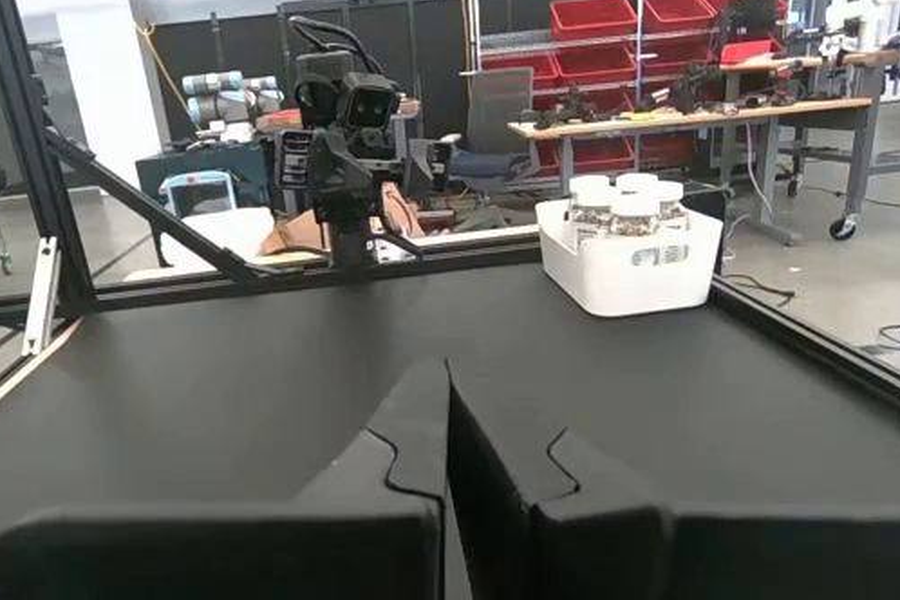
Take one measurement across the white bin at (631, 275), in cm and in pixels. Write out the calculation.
True size ~ 18.5 cm
Edge pixels: (542, 254), (713, 269)
Size in the image = sqrt((713 - 542)**2 + (269 - 254)**2) = 172 px
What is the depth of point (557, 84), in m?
4.006
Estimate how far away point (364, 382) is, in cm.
51.0
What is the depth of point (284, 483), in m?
0.387
